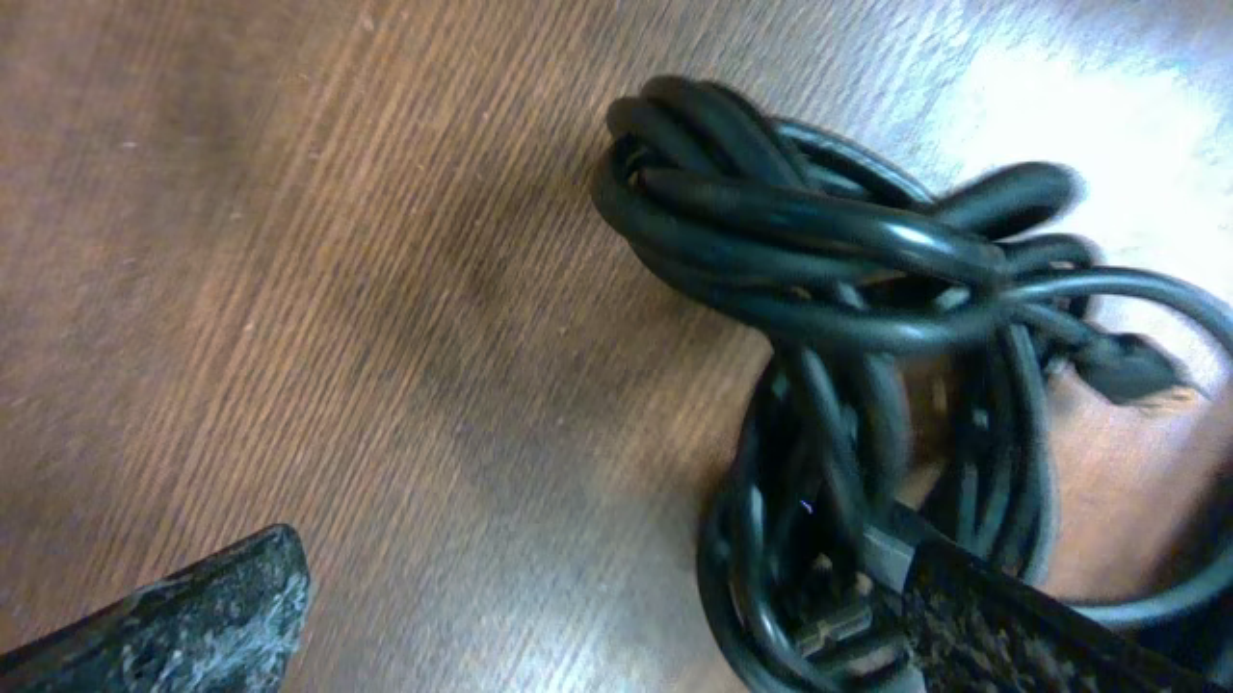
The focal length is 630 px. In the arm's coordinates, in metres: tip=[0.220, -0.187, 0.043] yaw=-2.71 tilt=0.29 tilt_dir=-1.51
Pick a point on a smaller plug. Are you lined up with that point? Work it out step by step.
Smaller plug: at (1128, 368)
Spot straight below the gripper: (587, 443)
Gap right in the picture ≈ 0.121 m
Gap up in the picture ≈ 0.023 m
Picture right, in the arm's axes = (cos(yaw), sin(yaw)) = (cos(-2.71), sin(-2.71)) = (-0.908, -0.418)
Picture up, in the arm's axes = (-sin(yaw), cos(yaw)) = (0.418, -0.908)
Move = gap right × picture right + gap up × picture up = 0.121 × (-0.908, -0.418) + 0.023 × (0.418, -0.908) = (-0.100, -0.071) m
Goal = tip + move = (0.220, -0.187) + (-0.100, -0.071) = (0.120, -0.258) m
Distance to move = √((-0.100)² + (-0.071)²) = 0.123 m
Lined up (within 0.02 m)? 0.123 ≥ 0.02, so no
